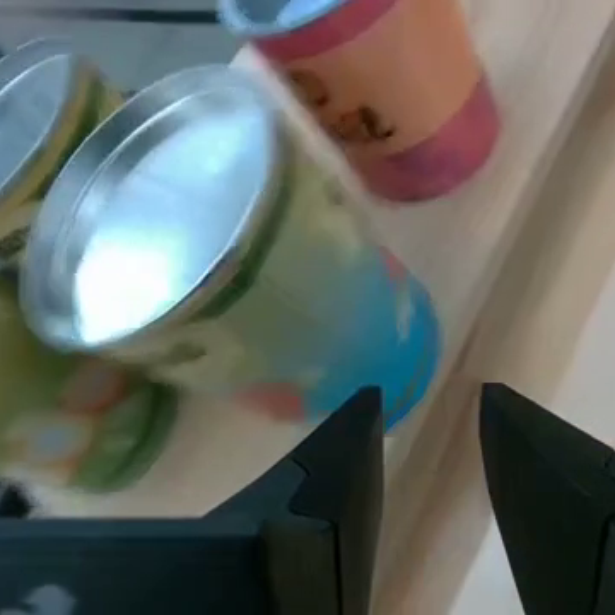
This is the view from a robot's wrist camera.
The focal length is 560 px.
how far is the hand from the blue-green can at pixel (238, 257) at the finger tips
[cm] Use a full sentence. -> The separation between the fingertips and the blue-green can at pixel (238, 257) measures 4.7 centimetres.
